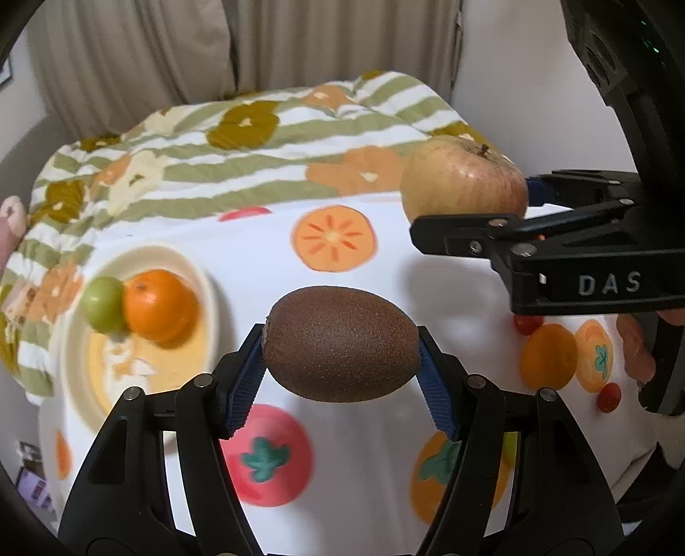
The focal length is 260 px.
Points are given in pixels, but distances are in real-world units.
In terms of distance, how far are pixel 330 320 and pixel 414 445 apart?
0.448ft

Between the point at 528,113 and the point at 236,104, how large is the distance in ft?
3.438

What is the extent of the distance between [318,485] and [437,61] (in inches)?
58.01

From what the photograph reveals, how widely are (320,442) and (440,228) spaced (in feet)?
0.518

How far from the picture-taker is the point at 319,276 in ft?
0.760

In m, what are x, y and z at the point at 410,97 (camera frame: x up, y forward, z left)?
(0.589, 0.791, -0.250)

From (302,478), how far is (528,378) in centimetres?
18.7

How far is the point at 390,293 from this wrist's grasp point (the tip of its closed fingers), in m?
0.102

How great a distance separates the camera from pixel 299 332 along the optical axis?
8.9 cm

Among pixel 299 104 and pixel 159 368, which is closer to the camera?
pixel 159 368

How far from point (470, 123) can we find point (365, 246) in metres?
1.151

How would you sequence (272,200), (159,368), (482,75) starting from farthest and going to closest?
(482,75), (272,200), (159,368)

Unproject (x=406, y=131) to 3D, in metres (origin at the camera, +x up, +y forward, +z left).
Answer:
(0.361, 0.655, -0.182)

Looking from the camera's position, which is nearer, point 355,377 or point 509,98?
point 355,377

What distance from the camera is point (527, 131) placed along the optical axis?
0.691 m

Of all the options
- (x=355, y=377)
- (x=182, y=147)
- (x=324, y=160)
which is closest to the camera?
(x=355, y=377)

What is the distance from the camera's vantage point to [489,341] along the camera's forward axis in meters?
0.194

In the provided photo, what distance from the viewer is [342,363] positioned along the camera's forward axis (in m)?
0.086

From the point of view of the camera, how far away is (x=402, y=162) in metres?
0.604

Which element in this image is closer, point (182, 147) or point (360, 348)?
point (360, 348)

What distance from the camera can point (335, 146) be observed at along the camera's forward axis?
645mm

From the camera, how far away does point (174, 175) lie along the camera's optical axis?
596mm

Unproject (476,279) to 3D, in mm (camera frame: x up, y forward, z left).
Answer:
(-17, 230, -131)

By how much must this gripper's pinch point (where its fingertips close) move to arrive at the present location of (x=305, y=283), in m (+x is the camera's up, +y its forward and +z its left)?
(0.016, 0.097, 0.030)

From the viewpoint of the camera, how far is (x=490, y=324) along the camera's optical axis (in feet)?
0.664

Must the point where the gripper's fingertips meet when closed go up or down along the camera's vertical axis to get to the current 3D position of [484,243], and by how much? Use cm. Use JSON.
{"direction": "up", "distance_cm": 4.1}

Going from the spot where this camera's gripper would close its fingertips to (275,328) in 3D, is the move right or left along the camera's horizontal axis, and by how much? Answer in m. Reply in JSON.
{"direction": "left", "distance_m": 0.024}
